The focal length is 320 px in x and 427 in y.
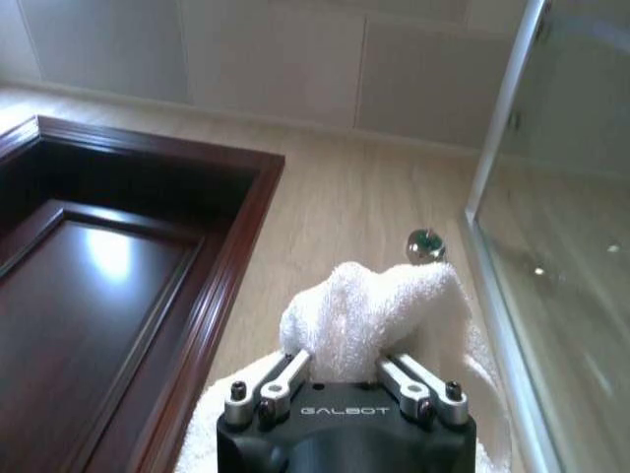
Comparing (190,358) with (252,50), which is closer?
(190,358)

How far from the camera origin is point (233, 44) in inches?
41.72

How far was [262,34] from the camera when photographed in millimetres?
1038

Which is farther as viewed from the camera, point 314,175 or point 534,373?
point 314,175

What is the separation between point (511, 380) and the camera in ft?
1.872

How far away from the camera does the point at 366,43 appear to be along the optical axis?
1.032m

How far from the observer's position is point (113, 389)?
62.6cm

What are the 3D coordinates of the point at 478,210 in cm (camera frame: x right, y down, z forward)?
(43.4, -7.1, 86.9)

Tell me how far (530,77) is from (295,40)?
0.677 m

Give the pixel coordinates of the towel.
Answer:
[380, 305]

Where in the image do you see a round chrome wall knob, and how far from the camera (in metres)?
(426, 245), 0.783 metres

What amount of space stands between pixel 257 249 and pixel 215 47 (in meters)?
0.634

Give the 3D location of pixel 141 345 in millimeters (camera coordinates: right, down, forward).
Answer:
(-392, 164, 691)

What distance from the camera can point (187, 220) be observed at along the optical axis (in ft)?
3.112

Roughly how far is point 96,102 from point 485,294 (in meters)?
1.380

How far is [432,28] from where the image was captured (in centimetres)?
99.2

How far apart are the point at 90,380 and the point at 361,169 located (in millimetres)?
821

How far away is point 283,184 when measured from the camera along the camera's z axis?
37.00 inches
